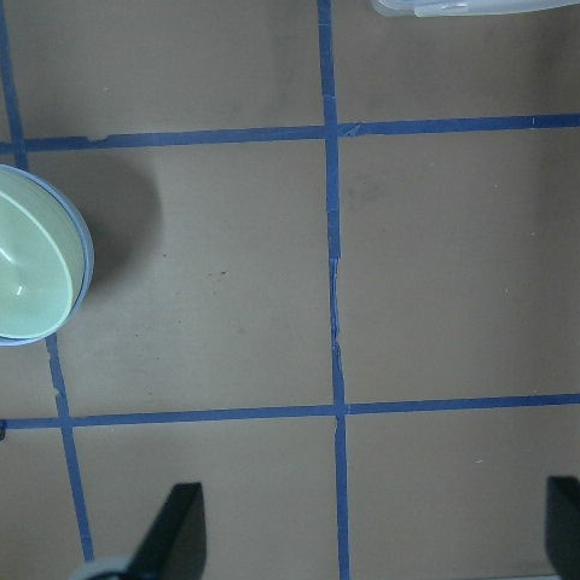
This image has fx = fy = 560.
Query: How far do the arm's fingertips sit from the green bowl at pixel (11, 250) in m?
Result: approx. 0.386 metres
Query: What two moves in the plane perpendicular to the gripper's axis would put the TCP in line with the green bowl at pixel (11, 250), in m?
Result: left: 0.259 metres / up: 0.057 metres
